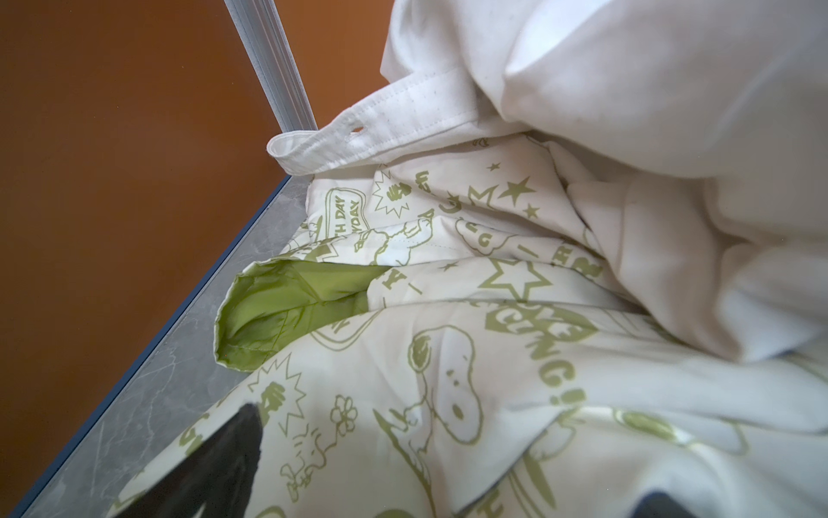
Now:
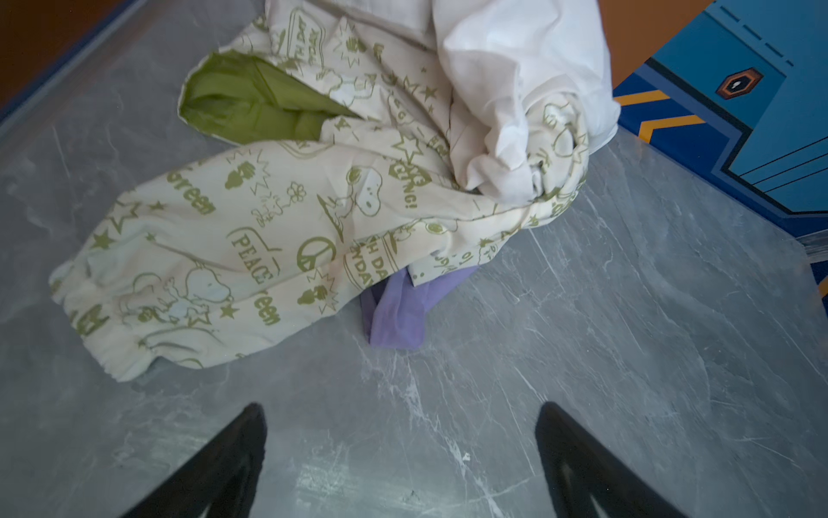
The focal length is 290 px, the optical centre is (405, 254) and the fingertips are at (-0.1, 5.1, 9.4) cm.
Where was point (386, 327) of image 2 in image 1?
out of view
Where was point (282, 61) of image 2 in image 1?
[312, 250]
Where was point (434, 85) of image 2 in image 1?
[520, 176]
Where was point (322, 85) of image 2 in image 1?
[364, 253]
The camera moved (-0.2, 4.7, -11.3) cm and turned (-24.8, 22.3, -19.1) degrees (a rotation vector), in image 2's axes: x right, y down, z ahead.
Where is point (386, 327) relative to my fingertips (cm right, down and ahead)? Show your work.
Same point in image 1: out of view, so can't triangulate
Estimated depth ≈ 22.7 cm
Right of the camera ≈ -1.5 cm
Down from the camera ≈ 5.3 cm
From the fingertips = (right, down, depth) - fingertips = (-1.5, 5.3, 22.7) - (-0.1, 5.1, 9.4) = (-1.4, 0.2, 13.3) cm
Between the fingers? no
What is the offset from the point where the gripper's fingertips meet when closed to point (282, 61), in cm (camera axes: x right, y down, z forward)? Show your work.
Same point in image 1: (312, 250)
Lens distortion: small
Corrected for the turn = (312, 250) rotated by (24.8, -22.3, 19.1) degrees = (169, 25)
Shift in x = 169 - 282 = -113 px
Pixels from centre = 169 - 405 = -236 px
Depth = (focal length × move right - pixels from centre × move ahead) / shift = (290 × (-0.2) - (-236) × (-11.3)) / (-113) = (-58 - 2666.8) / (-113) = -2724.8 / (-113) = 24.1 cm
Right of the camera ≈ -10.3 cm
Down from the camera ≈ -14.9 cm
From the fingertips = (right, down, depth) - fingertips = (-10.3, -14.9, 24.1) - (-0.1, 5.1, 9.4) = (-10.2, -20.0, 14.7) cm
Between the fingers? no
